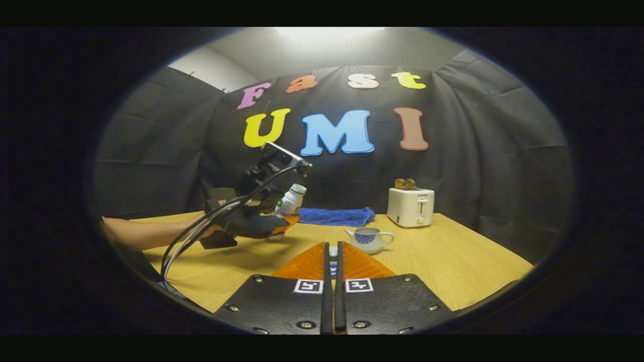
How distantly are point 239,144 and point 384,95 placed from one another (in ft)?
3.143

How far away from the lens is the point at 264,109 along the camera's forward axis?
792 mm

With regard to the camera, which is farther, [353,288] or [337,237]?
[337,237]

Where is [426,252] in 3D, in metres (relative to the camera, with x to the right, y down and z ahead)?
(0.266, 0.171, 0.285)

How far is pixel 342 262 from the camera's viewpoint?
10.1cm

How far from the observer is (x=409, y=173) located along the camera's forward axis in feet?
2.127

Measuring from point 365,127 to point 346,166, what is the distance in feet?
0.818

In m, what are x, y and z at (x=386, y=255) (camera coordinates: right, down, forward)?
(0.153, 0.170, 0.311)

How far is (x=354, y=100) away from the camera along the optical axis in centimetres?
66.3

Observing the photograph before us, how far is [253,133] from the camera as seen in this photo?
0.803m

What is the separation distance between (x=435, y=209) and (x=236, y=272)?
86.8 cm

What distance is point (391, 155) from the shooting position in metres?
0.657

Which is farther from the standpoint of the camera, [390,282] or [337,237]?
[337,237]

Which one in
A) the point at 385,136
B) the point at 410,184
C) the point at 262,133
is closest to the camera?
the point at 410,184

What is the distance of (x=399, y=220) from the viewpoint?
49.5cm

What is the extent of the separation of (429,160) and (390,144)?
0.237 metres

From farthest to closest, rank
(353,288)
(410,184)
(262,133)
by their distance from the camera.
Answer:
1. (262,133)
2. (410,184)
3. (353,288)

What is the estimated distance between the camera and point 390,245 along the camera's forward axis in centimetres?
36.7

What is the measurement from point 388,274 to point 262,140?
0.923 metres

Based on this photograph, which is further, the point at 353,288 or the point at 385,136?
the point at 385,136

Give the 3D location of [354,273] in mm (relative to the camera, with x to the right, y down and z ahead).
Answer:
(21, 59, 84)

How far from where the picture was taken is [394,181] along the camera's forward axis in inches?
26.41

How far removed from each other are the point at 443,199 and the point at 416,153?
1.029 feet
